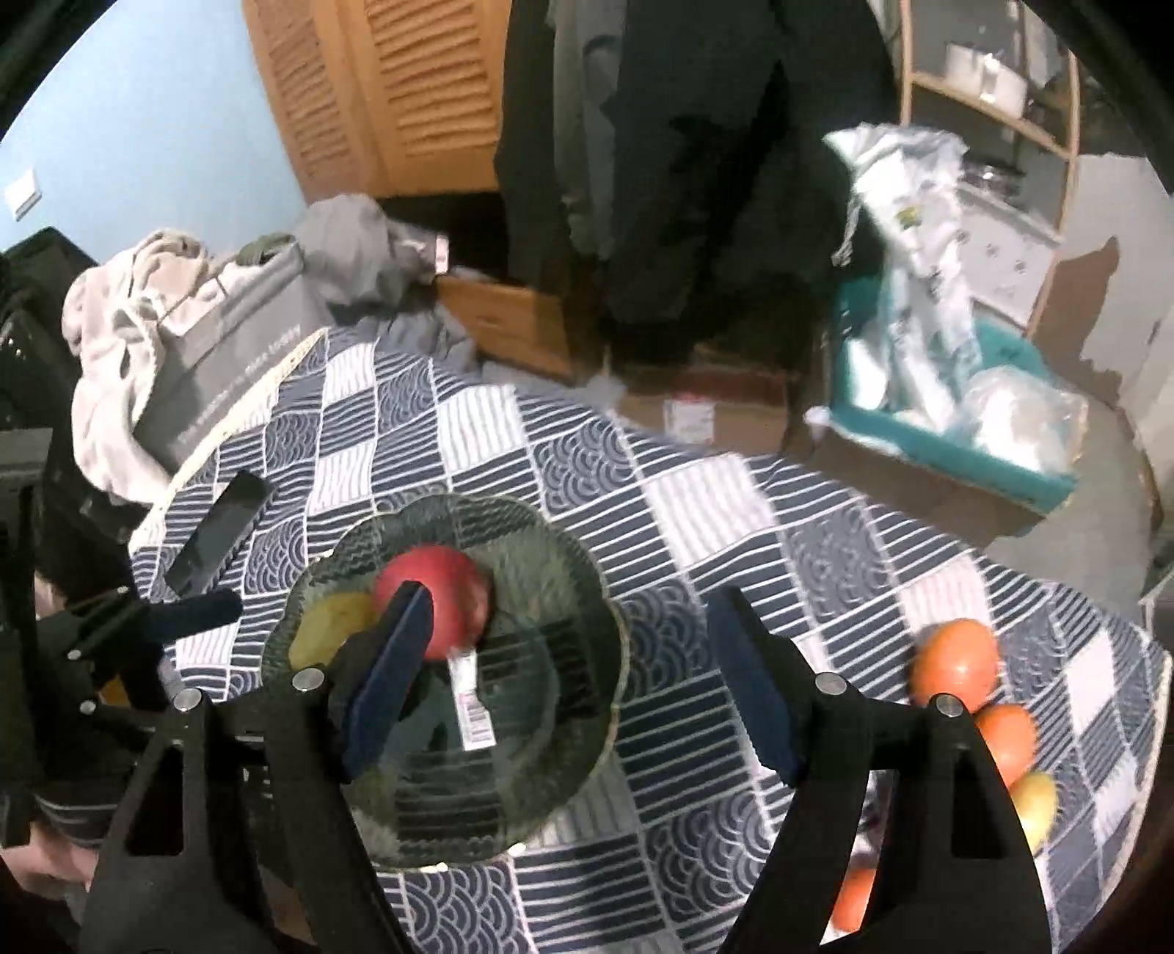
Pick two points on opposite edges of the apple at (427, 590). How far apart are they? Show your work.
Real span ≈ 7.3 cm
Edges: (392, 558), (479, 637)
Span in pixels = √((479 - 392)² + (637 - 558)²) = 118 px
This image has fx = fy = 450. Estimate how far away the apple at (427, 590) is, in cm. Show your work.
Depth = focal length · real span / span in pixels = 450 · 7.3 / 118 = 27.8 cm
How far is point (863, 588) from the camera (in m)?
0.26
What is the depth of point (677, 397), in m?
0.70
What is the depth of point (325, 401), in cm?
45.8
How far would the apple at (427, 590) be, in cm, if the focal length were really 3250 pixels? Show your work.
Depth = focal length · real span / span in pixels = 3250 · 7.3 / 118 = 201.1 cm
